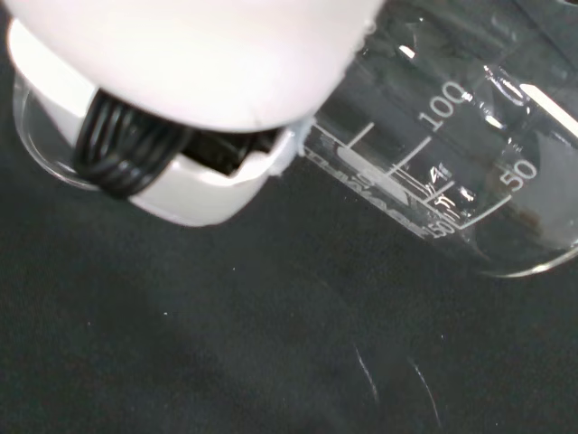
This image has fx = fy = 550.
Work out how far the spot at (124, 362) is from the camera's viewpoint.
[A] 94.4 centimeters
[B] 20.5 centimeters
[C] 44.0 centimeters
B

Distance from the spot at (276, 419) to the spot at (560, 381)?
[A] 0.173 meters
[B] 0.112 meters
A

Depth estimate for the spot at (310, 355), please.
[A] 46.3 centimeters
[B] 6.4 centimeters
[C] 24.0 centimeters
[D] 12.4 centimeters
C

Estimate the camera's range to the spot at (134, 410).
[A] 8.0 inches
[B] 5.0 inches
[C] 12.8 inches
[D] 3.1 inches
A

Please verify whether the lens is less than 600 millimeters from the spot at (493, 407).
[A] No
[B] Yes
B

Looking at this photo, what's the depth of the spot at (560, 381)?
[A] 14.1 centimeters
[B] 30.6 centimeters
B

